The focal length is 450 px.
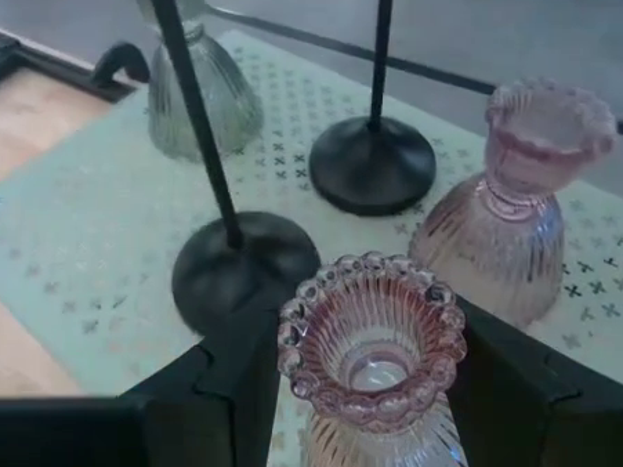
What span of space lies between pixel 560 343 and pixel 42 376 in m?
0.355

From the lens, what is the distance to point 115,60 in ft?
1.759

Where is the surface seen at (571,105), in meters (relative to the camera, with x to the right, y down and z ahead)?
(0.076, -0.037, 0.129)

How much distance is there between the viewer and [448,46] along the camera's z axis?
1.851m

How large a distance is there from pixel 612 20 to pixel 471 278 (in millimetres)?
2304

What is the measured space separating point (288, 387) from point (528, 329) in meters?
0.102

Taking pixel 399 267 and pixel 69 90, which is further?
pixel 69 90

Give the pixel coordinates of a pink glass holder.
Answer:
(372,348)

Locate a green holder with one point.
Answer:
[203,100]

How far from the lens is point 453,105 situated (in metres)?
1.653

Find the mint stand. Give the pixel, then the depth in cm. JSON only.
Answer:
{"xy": [96, 231], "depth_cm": 23.1}

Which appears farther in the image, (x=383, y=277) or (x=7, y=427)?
(x=383, y=277)

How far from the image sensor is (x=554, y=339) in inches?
7.19

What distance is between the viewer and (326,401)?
0.274ft

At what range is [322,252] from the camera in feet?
0.712

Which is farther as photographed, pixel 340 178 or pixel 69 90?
pixel 69 90

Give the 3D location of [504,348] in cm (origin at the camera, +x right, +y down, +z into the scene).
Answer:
(3.1, 1.9, 7.2)

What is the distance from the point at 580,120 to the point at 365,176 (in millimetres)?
112

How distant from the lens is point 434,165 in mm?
235

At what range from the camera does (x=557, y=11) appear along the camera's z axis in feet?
6.392
